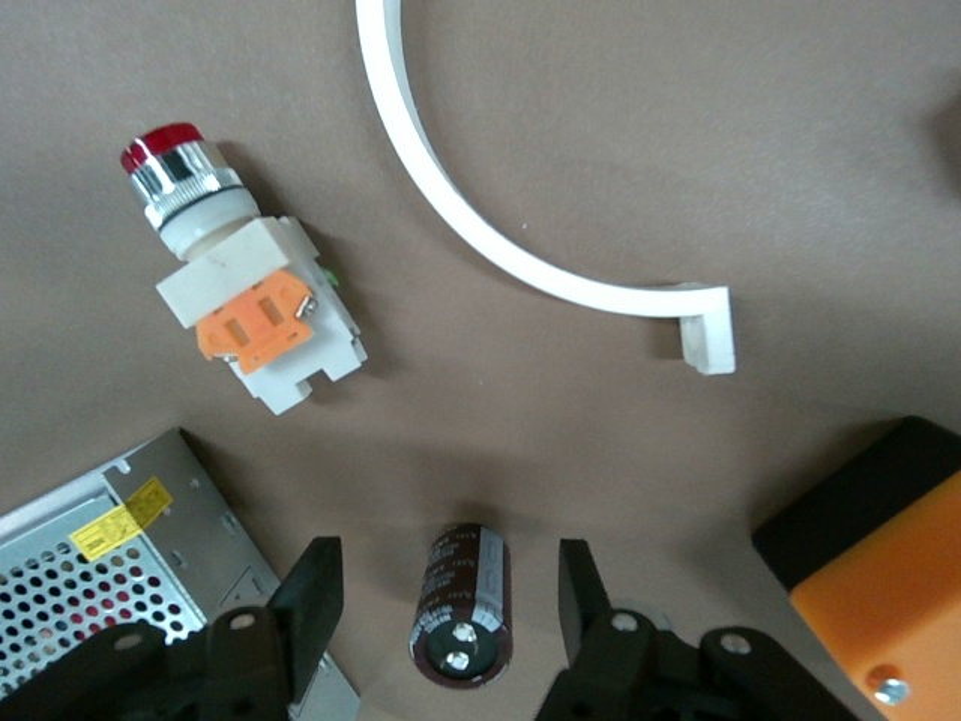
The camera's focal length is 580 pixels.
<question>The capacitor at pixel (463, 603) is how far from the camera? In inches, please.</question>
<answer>Depth: 6.5 in.</answer>
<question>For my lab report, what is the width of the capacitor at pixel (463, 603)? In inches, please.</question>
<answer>1.1 in wide.</answer>
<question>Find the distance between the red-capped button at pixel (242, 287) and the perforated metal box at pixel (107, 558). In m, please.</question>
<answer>Roughly 0.090 m in a straight line.</answer>
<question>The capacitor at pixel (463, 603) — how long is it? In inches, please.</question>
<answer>Roughly 2.0 in at its longest.</answer>
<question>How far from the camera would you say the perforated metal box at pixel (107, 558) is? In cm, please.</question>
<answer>The depth is 16.9 cm.</answer>
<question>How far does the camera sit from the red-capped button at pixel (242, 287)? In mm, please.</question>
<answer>Roughly 157 mm.</answer>
